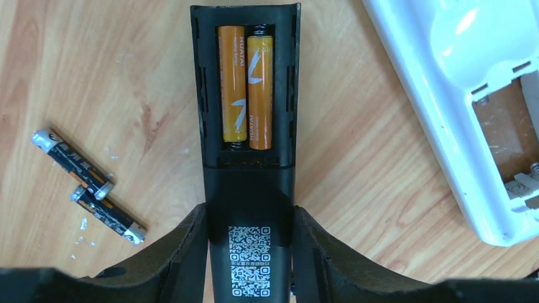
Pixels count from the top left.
Length of the orange-tipped battery at pixel <232, 64>?
A. 4.2 cm B. 1.4 cm C. 2.4 cm
A.
What is the depth value of the orange-tipped battery at pixel <232, 64>?
A. 6.1 cm B. 10.8 cm
B.
